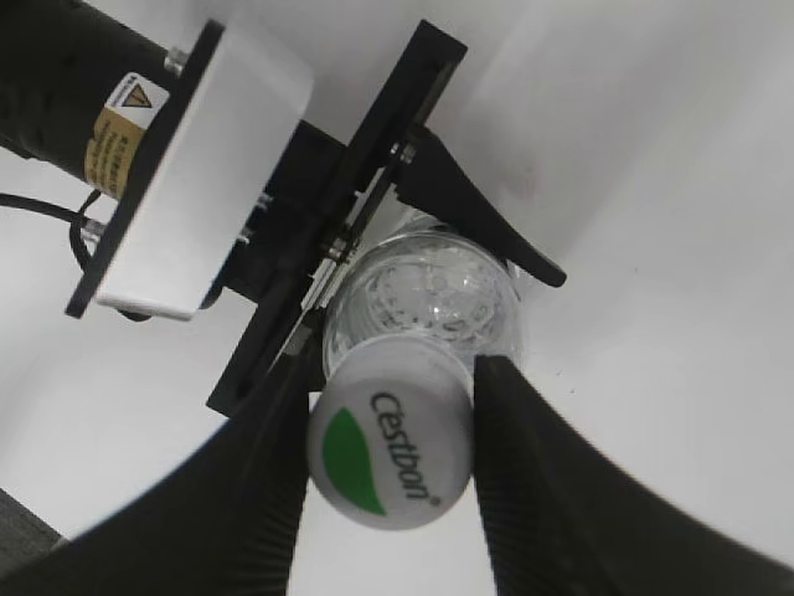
| jaw tip to the white cap at pixel (391, 450) distance | 5 cm |
